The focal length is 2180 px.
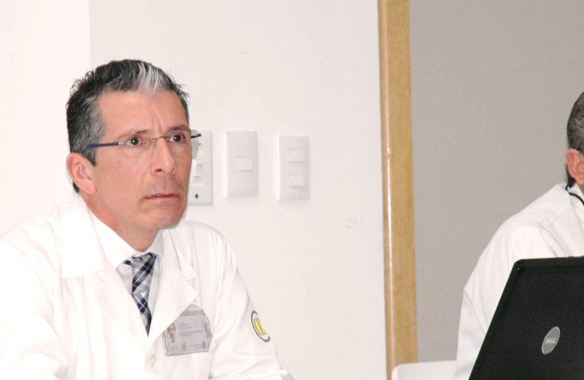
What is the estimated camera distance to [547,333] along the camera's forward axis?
4077 mm

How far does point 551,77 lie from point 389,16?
83 centimetres

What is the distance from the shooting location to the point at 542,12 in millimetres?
7704

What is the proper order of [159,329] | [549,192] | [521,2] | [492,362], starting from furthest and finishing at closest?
[521,2] > [549,192] > [159,329] > [492,362]

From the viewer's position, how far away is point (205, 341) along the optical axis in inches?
209

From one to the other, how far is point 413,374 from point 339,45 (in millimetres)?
1653

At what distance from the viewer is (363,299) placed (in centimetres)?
709

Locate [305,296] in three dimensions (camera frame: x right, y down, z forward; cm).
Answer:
(4, 34, 692)

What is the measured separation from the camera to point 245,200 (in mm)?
6757

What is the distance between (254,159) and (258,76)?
26 centimetres

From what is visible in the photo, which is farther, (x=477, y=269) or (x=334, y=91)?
(x=334, y=91)

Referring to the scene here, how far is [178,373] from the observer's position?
5216 mm

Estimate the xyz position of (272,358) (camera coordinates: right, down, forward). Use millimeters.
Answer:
(-48, 424, 5472)

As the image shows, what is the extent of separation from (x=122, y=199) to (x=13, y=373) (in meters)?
0.83

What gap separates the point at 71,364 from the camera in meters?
4.91

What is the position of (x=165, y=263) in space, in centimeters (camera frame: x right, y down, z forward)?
(-31, 18, 532)

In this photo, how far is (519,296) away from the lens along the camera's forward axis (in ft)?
12.8

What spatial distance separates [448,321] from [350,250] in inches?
20.5

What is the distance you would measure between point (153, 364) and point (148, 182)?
42cm

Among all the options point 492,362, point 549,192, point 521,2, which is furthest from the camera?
point 521,2

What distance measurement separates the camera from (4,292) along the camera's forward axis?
4.62 metres

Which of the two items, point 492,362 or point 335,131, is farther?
point 335,131

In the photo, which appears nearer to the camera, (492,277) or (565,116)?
(492,277)
